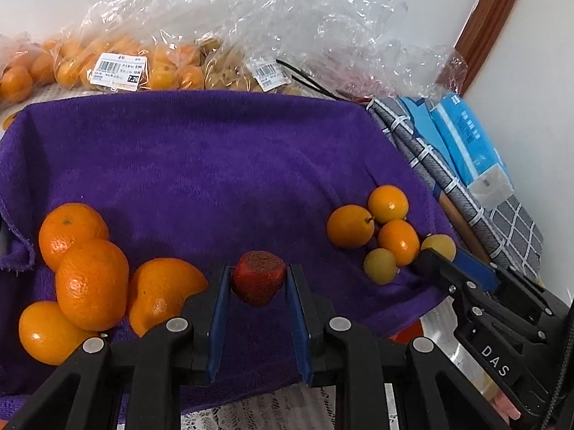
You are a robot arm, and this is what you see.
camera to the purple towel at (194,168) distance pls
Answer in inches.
8.0 inches

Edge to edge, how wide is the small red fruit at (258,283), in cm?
2.1 centimetres

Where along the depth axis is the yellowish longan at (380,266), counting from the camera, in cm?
17.3 centimetres

